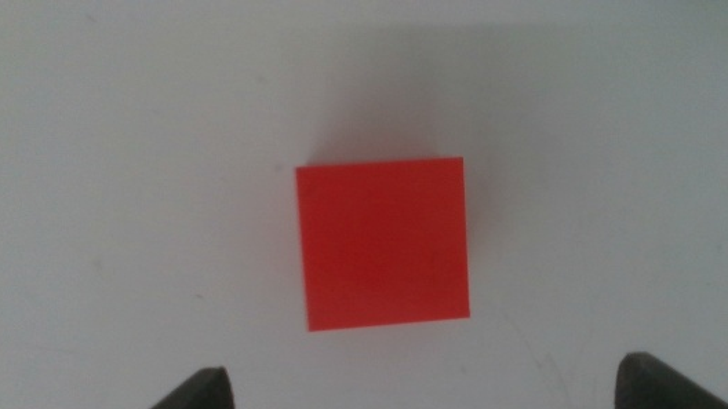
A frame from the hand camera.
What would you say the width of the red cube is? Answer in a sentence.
From the image, the width of the red cube is estimated at 4.8 centimetres.
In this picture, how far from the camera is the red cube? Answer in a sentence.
The z-distance from the camera to the red cube is 18.0 centimetres.
